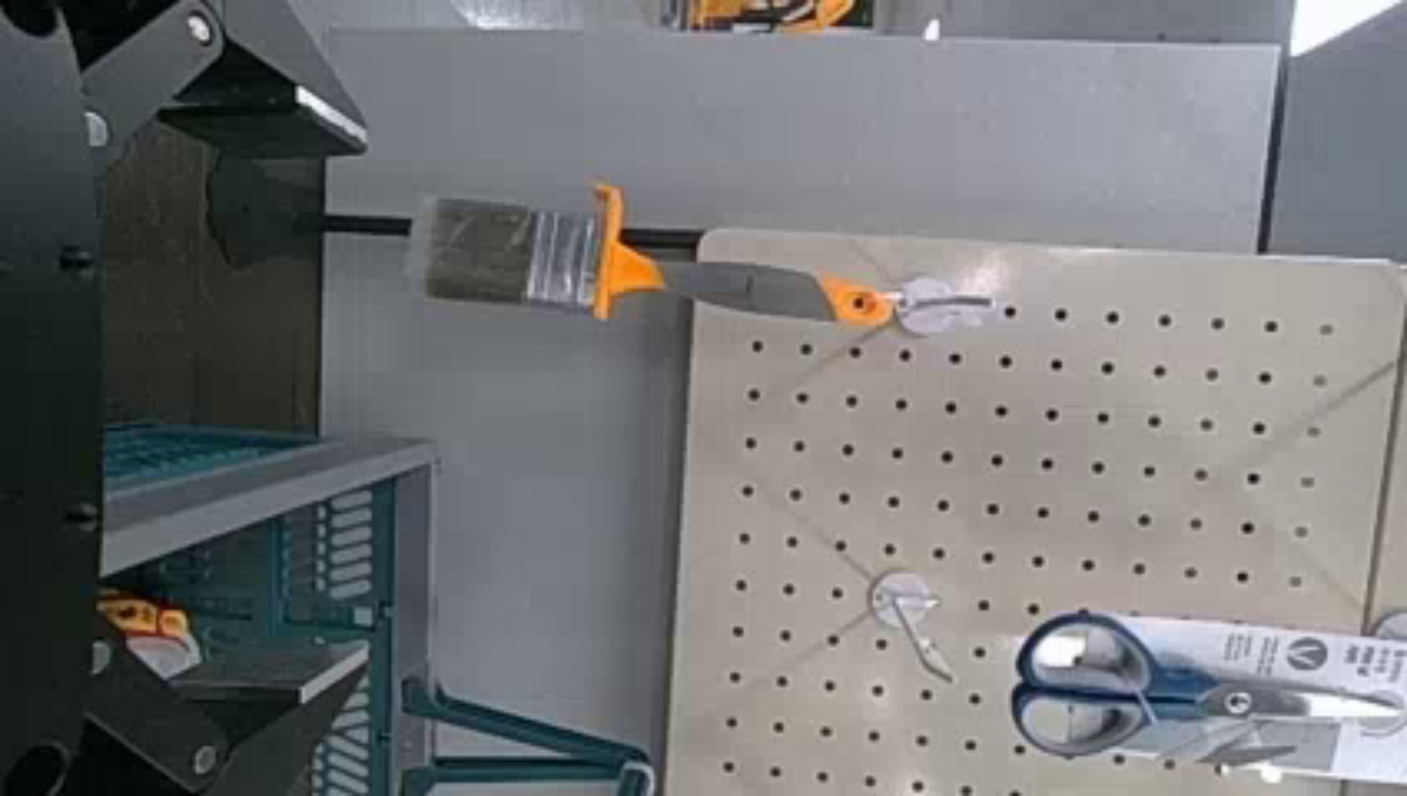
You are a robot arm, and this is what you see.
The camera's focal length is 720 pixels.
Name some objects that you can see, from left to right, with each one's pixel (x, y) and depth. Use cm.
teal plastic crate: [134, 456]; 30.0 cm
teal plastic crate: [270, 588]; 34.8 cm
beige pegboard: [877, 522]; 42.9 cm
blue handled scissors: [1090, 684]; 33.4 cm

